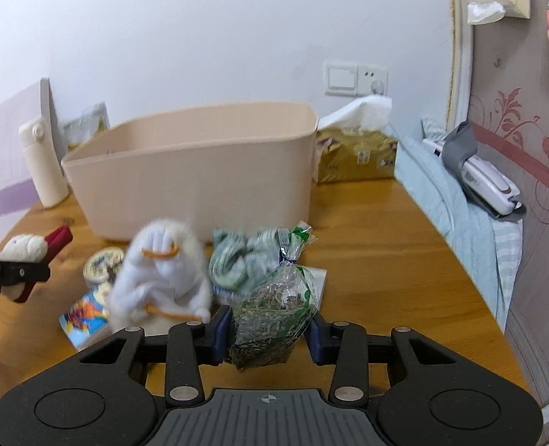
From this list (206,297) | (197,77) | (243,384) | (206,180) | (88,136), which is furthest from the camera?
(197,77)

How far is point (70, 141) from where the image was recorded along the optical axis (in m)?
0.455

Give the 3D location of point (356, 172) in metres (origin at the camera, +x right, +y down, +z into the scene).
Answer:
(0.124, -0.078, 0.407)

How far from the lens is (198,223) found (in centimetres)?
28.3

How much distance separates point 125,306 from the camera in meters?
0.158

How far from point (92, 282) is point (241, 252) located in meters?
0.159

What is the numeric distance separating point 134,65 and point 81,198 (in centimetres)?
51.1

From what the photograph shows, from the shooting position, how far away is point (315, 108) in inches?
27.37

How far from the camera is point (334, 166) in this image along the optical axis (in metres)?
0.396

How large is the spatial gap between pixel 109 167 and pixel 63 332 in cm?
17.5

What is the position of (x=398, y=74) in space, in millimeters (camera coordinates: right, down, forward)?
(340, -414, 637)

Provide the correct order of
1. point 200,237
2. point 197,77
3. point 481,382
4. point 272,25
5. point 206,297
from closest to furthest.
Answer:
point 481,382
point 206,297
point 200,237
point 272,25
point 197,77

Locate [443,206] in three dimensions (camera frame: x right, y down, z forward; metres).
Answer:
(0.280, -0.033, 0.403)

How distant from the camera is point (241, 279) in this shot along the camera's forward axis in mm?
206

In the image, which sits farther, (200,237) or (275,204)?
(200,237)

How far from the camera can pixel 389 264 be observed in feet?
0.871

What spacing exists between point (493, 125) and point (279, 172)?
0.673 meters

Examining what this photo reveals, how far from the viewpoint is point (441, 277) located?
243 millimetres

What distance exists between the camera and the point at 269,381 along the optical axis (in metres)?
0.171

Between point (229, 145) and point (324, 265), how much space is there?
5.66 inches

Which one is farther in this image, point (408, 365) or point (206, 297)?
point (206, 297)

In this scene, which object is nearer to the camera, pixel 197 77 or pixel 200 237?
pixel 200 237

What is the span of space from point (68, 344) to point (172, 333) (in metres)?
0.202
